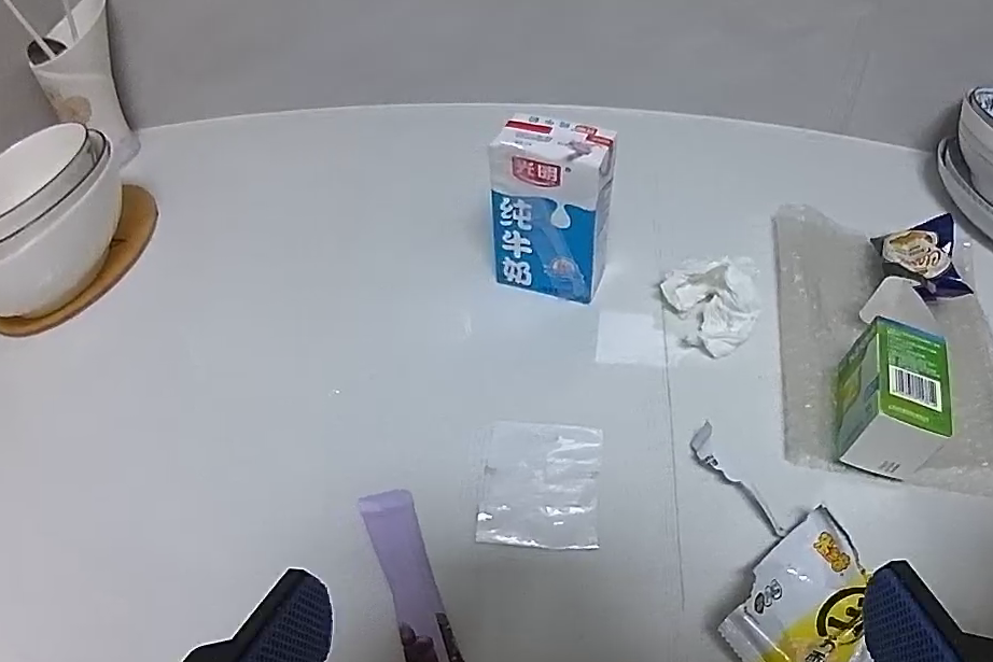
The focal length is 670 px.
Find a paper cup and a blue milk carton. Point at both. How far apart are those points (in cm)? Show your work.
Paper cup: pixel (75, 59), depth ≈ 40.3 cm
Blue milk carton: pixel (546, 223), depth ≈ 37.5 cm
Offset across the image ≈ 48.5 cm
Depth offset = 40.3 − 37.5 = 2.8 cm
Straight-line distance = √(offset across the image² + depth offset²) = √(48.5² + 2.8²) = 48.6 cm
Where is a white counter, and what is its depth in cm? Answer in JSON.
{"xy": [225, 390], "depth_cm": 36.0}
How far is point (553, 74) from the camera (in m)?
0.543
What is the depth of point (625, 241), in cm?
45.6
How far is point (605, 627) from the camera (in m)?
0.295
